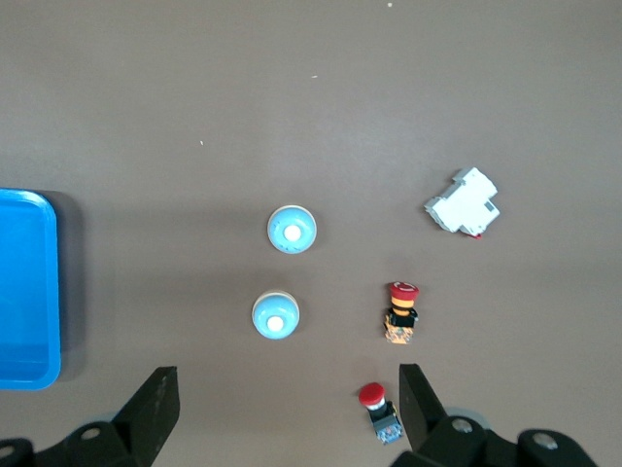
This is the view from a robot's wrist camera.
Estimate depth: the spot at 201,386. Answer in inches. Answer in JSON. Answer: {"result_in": 20.9}
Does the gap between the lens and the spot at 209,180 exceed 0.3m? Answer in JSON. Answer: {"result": true}
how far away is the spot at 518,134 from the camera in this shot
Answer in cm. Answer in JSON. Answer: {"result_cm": 49.3}
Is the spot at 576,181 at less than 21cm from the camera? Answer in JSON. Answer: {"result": false}
